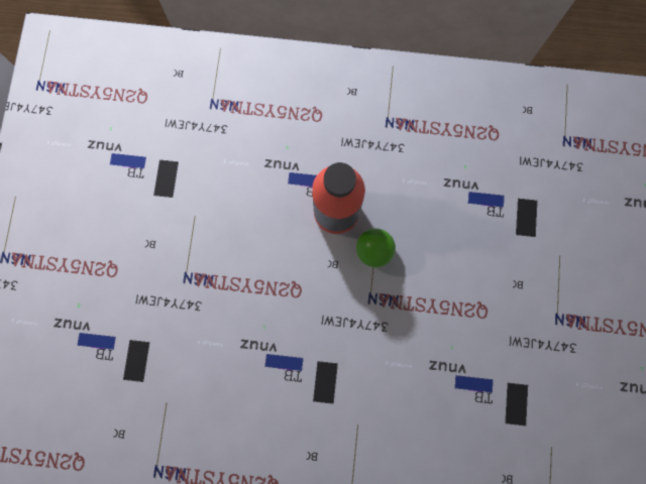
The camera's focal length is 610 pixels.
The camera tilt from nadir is 10 deg.
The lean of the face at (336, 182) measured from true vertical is 90 deg.
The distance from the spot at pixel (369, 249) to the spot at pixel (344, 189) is 10.8 centimetres.
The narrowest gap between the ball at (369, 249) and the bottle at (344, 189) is 1.5 centimetres.
